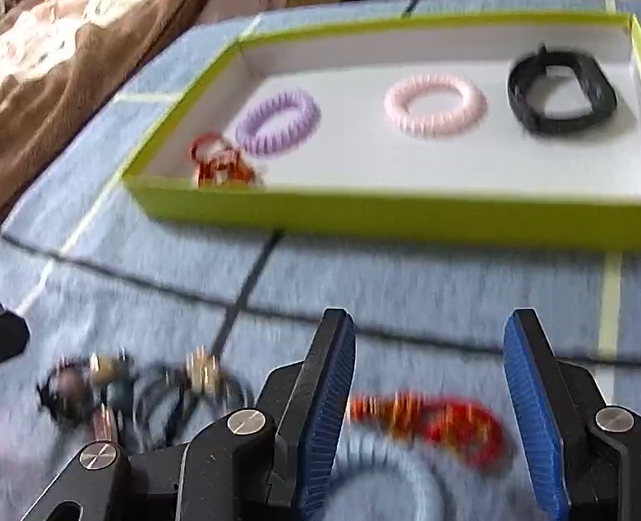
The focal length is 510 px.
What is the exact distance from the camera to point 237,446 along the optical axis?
0.08 meters

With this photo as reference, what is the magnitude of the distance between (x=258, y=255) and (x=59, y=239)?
0.17 metres

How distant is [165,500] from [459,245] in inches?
6.37

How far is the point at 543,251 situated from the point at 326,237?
9.7cm

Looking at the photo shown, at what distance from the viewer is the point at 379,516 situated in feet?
0.50

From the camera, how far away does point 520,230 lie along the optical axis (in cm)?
18.4

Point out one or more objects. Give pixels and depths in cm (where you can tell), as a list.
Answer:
- pink coil band (435, 107)
- purple coil band (278, 122)
- red charm (220, 163): 27.5 cm
- lime-rimmed white tray (397, 218): 20.5 cm
- black wristband (563, 97): 23.8 cm
- brown blanket (43, 58): 89.6 cm

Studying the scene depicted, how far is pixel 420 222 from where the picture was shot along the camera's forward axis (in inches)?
7.95

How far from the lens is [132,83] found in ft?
1.42

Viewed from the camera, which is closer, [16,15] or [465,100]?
[465,100]

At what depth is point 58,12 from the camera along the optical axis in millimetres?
1132

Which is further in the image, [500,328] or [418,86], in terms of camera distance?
[418,86]

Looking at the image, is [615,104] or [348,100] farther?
[348,100]

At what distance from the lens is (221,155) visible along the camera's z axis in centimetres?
27.7

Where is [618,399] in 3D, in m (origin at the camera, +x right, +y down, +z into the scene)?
(0.096, 0.050, 0.143)

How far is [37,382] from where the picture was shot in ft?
0.79

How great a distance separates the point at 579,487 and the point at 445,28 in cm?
27.8

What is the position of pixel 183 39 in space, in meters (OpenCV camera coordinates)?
(-0.147, -0.215, 0.466)
